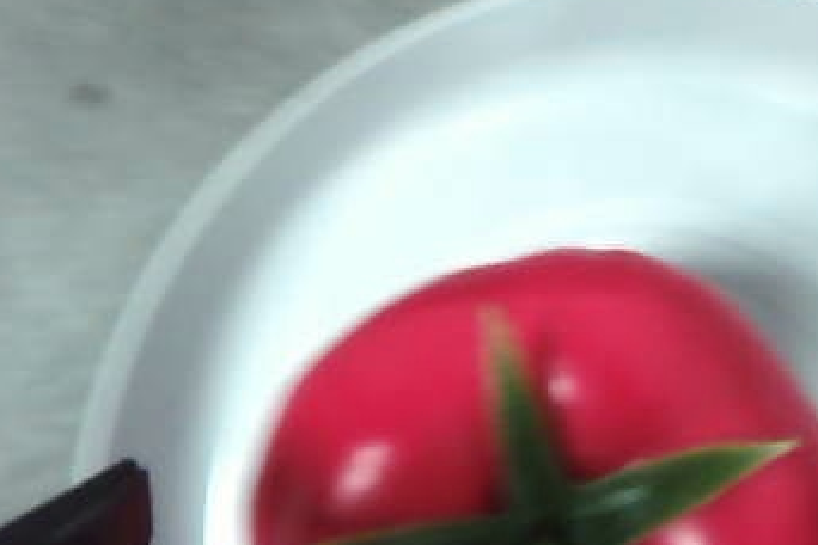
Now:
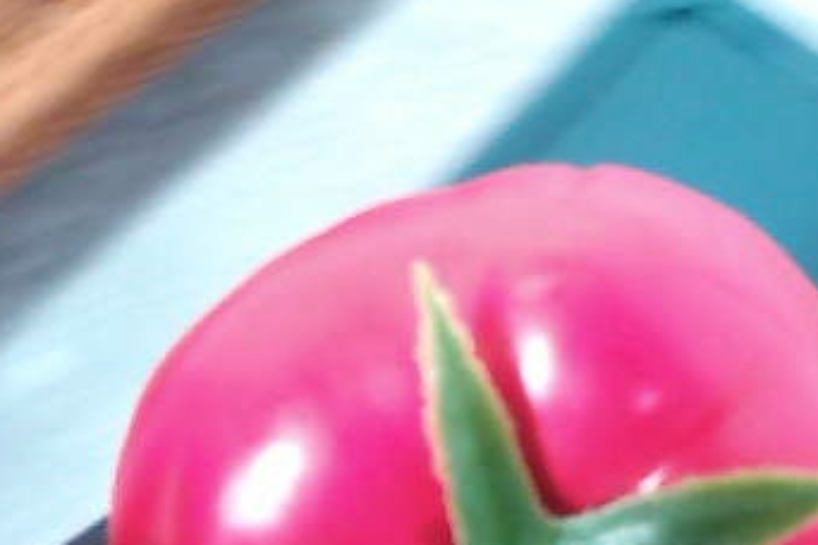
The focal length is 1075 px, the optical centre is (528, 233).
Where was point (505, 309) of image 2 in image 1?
moved
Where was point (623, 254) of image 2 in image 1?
moved
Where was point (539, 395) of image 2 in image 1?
moved
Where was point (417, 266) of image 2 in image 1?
moved
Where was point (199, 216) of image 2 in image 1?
out of view
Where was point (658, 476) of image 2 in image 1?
moved
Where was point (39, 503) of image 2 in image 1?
out of view
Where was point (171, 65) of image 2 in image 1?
out of view
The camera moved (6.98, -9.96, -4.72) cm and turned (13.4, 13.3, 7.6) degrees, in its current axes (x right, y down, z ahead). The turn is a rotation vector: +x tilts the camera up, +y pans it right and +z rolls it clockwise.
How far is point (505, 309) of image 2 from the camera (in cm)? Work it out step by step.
Match in image 1: it moved, so can't triangulate
Estimated depth: about 8.3 cm
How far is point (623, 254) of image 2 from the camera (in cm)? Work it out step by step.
Match in image 1: it moved, so can't triangulate
Estimated depth: about 8.7 cm
